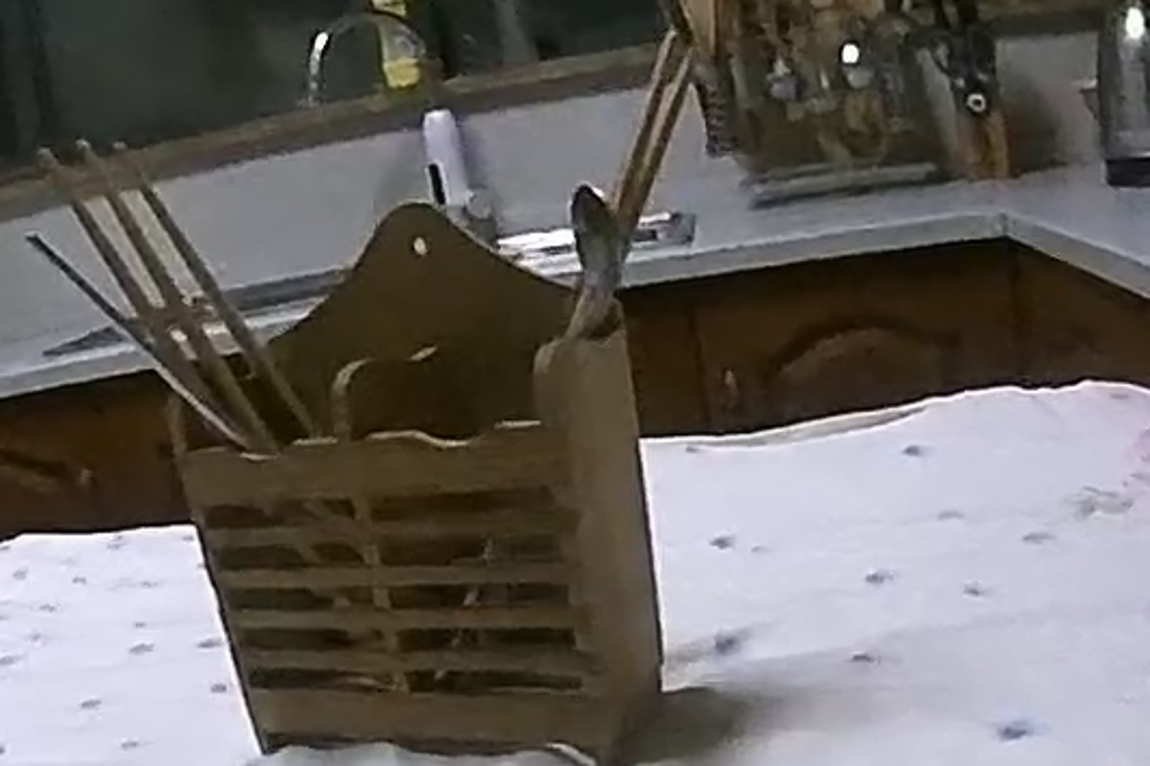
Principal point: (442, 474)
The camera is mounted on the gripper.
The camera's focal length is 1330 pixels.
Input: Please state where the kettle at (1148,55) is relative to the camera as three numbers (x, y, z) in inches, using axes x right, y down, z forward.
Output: (30.0, -19.9, 51.0)
